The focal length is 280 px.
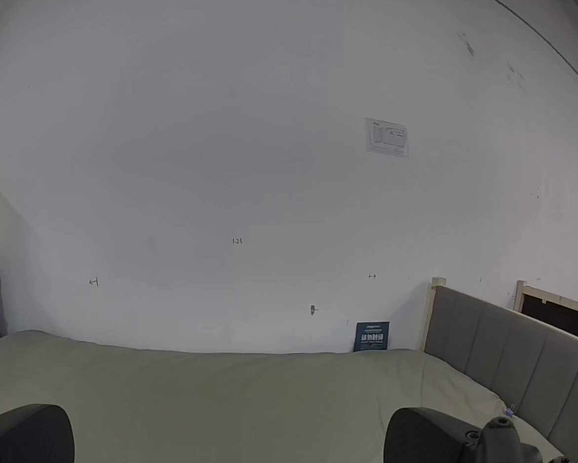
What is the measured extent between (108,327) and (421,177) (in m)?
1.625

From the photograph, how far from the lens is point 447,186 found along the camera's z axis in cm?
132.0

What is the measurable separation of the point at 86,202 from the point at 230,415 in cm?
103.4

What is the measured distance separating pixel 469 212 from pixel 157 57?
5.604 ft

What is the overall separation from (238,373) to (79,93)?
4.690 feet

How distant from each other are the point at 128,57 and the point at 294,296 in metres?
1.349

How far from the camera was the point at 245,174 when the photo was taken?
112.9 centimetres

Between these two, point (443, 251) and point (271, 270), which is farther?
point (443, 251)

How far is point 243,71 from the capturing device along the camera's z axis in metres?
1.122

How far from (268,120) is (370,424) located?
3.785ft

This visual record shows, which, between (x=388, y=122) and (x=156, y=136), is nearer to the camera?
(x=156, y=136)

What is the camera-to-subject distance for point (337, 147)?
120.3 cm

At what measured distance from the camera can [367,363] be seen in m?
1.037

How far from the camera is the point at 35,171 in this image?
93.6 cm

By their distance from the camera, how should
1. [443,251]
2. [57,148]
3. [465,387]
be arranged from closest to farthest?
1. [465,387]
2. [57,148]
3. [443,251]

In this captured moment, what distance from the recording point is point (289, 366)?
3.212 ft

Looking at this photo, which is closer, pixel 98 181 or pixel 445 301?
pixel 98 181

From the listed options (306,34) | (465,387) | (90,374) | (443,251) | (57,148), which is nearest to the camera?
(90,374)

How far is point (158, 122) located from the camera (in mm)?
1056

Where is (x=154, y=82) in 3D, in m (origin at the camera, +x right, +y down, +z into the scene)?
(-0.555, -0.685, 1.047)

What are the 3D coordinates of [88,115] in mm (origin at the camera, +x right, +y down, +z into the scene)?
(-868, -569, 988)

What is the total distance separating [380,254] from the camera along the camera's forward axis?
4.089 feet

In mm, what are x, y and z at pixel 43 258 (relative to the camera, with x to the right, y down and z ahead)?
(-1123, 84, 947)
